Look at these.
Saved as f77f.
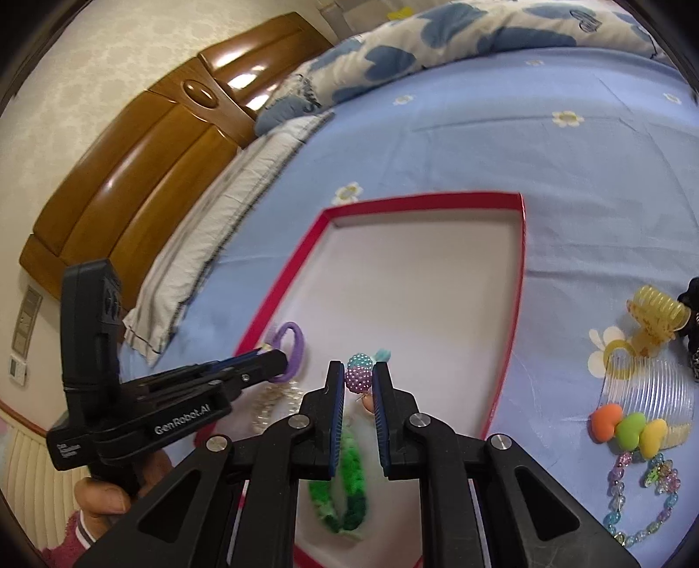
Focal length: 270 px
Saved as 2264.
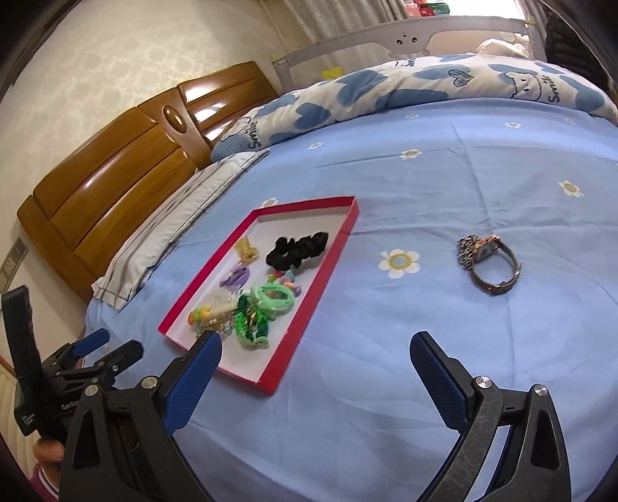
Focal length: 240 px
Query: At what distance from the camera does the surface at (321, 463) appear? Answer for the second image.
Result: approx. 13.1 cm
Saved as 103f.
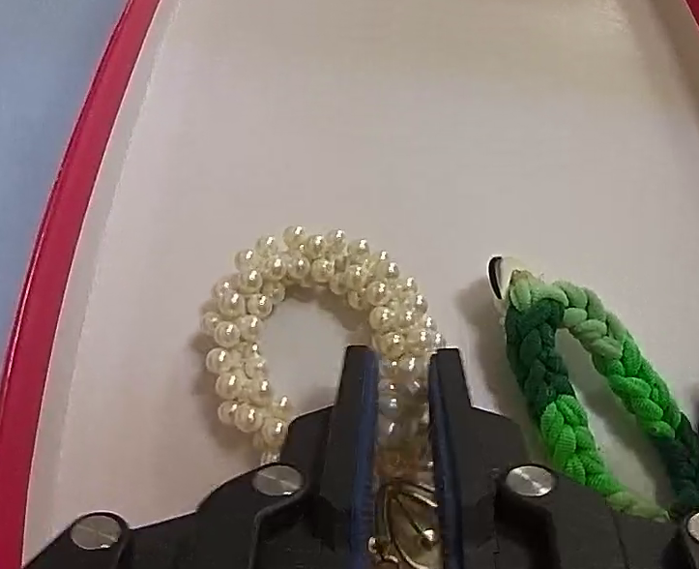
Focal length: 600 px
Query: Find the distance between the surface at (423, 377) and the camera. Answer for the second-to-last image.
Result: approx. 9.4 cm
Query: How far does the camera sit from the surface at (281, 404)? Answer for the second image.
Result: approx. 18.1 cm
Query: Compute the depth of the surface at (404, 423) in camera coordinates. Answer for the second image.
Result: approx. 13.4 cm
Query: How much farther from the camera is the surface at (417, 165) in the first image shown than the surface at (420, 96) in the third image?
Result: 11.1 cm
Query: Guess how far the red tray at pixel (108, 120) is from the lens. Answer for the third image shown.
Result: approx. 15.3 cm
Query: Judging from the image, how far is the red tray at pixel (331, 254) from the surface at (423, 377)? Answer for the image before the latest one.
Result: approx. 19.8 cm
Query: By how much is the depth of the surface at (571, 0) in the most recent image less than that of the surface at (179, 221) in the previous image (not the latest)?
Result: 40.0 cm
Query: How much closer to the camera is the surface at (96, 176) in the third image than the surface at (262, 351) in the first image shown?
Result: 4.3 cm
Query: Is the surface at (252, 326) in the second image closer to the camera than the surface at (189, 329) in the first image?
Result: yep
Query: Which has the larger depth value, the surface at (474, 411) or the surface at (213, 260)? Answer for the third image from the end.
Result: the surface at (213, 260)
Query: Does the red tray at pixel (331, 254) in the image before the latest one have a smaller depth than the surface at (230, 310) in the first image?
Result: yep
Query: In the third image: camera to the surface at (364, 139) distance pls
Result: approx. 17.5 cm
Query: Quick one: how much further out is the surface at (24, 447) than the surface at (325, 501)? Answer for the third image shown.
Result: approx. 3.3 cm
